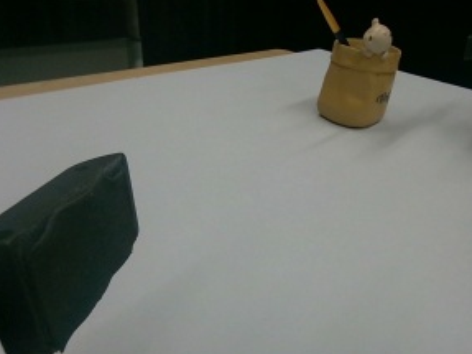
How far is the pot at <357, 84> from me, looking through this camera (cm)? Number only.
36.0
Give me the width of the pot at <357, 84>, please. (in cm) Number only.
7.1
